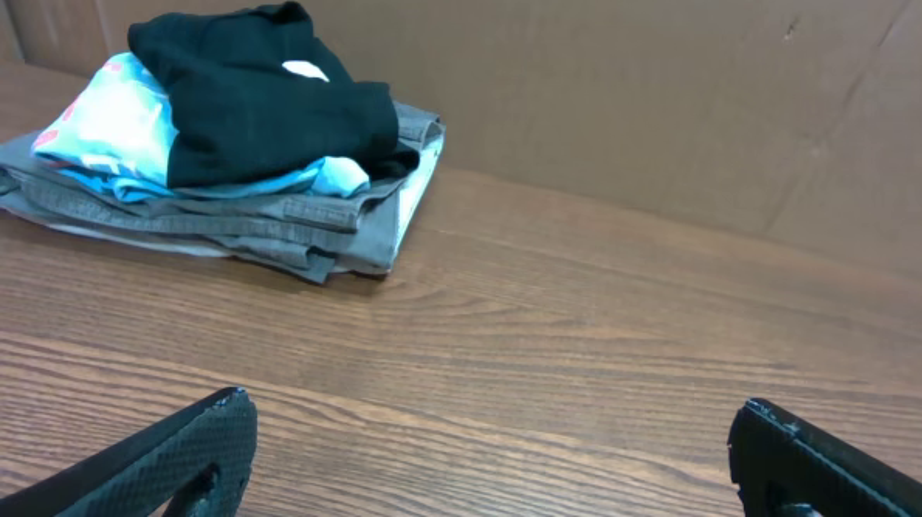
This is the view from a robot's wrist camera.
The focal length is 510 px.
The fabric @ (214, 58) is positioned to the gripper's left.
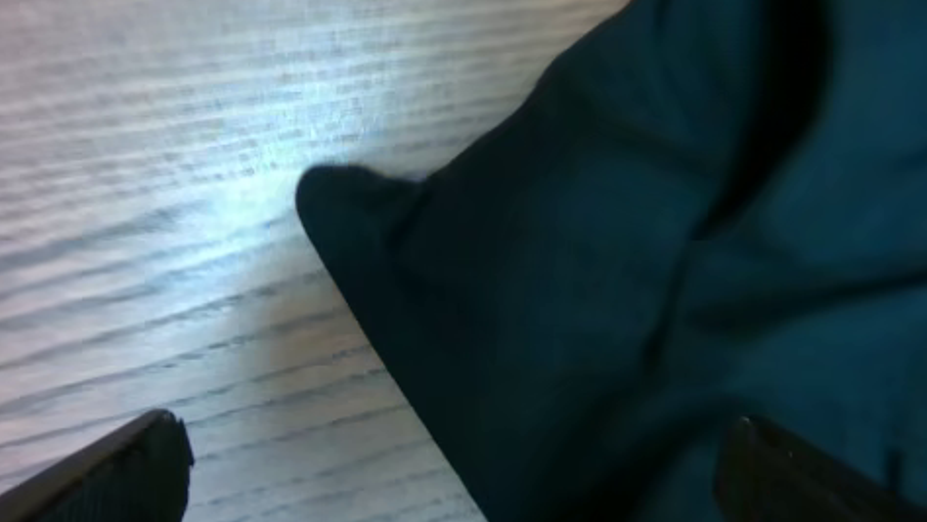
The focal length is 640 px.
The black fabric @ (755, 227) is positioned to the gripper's right.
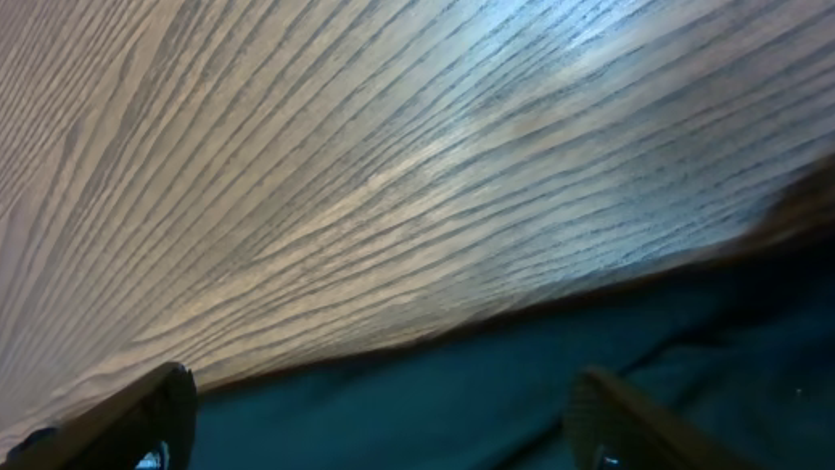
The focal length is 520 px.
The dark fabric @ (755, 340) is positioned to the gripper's right.
